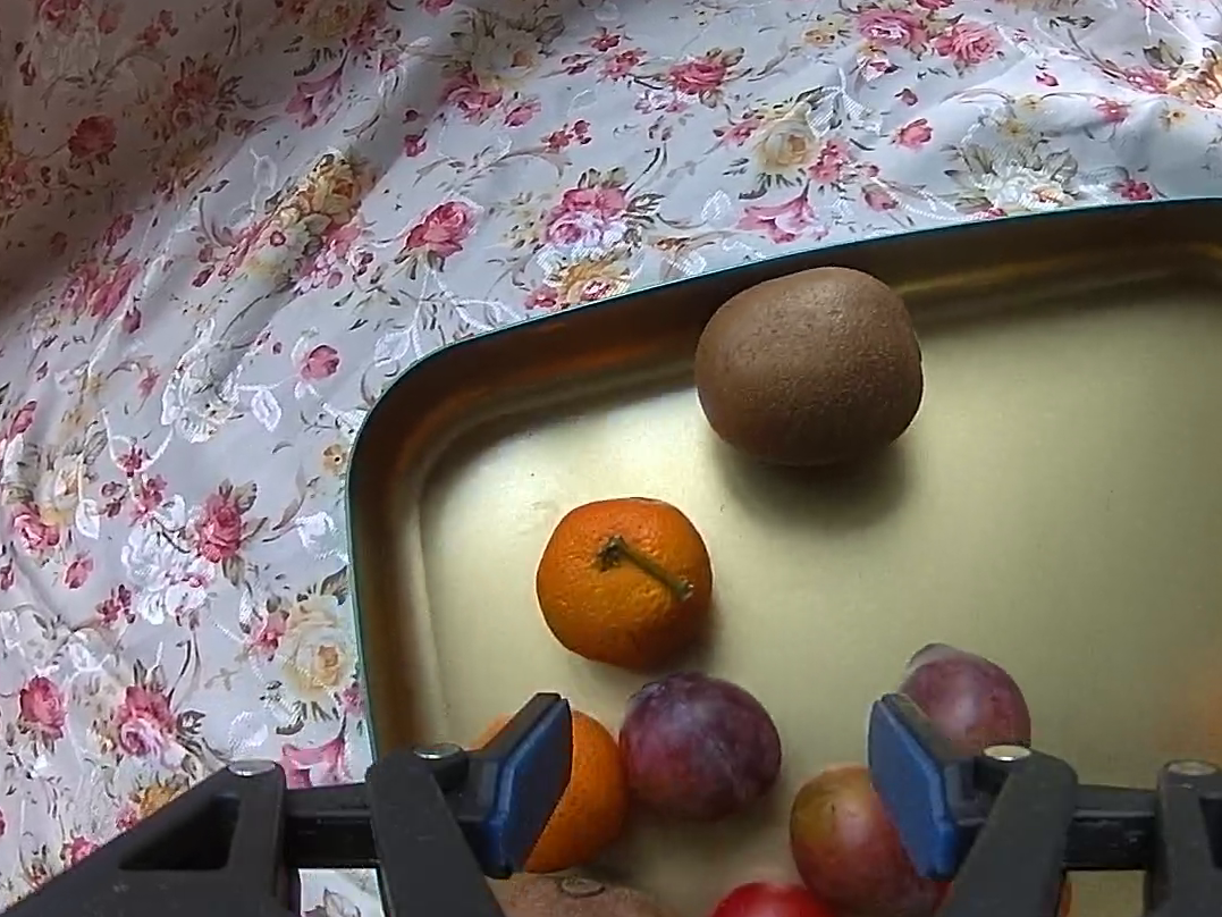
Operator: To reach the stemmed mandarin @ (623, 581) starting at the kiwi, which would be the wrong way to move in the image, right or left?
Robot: Right.
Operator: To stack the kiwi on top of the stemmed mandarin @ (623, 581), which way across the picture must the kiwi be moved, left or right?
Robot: Left.
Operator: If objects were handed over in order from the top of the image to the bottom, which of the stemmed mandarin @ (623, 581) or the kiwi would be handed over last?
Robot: The stemmed mandarin.
